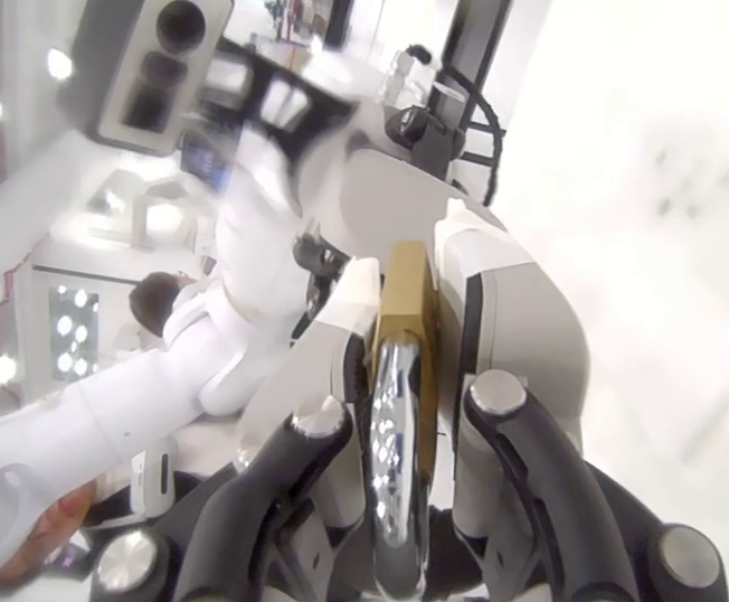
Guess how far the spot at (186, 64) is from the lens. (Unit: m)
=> About 0.191 m.
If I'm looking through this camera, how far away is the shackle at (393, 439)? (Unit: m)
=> About 0.090 m.
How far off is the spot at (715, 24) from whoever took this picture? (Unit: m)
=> About 0.283 m.
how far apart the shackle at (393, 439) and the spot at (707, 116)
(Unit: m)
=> About 0.300 m.
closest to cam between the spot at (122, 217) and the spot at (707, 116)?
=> The spot at (707, 116).
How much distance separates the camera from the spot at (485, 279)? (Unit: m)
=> About 0.113 m.
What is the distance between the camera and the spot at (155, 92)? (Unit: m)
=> About 0.190 m.
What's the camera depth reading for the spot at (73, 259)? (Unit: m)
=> About 4.992 m.
